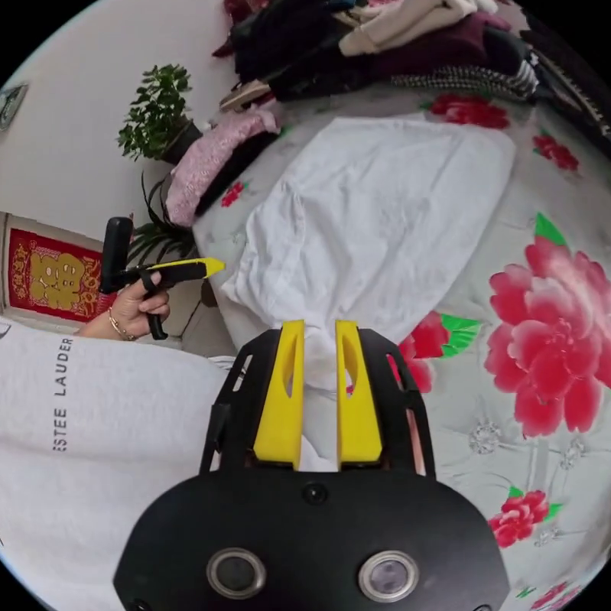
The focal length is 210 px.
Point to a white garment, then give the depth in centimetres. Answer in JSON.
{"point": [375, 220], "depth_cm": 22}
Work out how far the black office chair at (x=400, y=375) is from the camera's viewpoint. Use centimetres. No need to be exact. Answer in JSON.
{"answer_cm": null}
